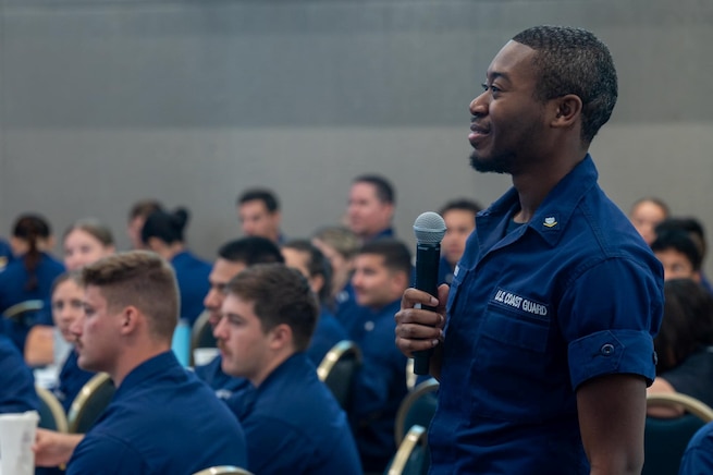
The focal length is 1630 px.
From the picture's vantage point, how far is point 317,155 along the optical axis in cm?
1357

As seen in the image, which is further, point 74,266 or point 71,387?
point 74,266

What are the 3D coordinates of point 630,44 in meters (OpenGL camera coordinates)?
(2.10, 1.48, -12.48)

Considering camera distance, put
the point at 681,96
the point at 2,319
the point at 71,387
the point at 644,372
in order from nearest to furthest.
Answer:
the point at 644,372 < the point at 71,387 < the point at 2,319 < the point at 681,96

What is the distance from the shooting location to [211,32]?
1369 centimetres

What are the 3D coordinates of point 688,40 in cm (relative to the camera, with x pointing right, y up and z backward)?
(253, 150, -1243)

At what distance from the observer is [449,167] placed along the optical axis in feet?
43.0

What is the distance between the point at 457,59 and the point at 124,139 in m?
3.02

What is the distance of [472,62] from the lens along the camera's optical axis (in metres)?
13.0

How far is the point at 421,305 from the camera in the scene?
259cm

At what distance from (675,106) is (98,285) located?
28.6 feet

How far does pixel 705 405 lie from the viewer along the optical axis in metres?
5.03

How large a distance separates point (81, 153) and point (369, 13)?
9.33 feet

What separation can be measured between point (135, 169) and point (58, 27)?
1.41 m

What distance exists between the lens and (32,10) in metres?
14.2

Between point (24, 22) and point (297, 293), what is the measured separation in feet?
31.0

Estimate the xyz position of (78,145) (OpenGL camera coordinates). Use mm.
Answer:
(-2402, 796, -14123)

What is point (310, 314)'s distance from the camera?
534 cm

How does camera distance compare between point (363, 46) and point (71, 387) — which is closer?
point (71, 387)

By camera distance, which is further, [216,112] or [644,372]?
[216,112]

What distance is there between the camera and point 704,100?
490 inches

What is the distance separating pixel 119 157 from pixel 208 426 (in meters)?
10.1

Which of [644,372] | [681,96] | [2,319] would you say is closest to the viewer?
[644,372]
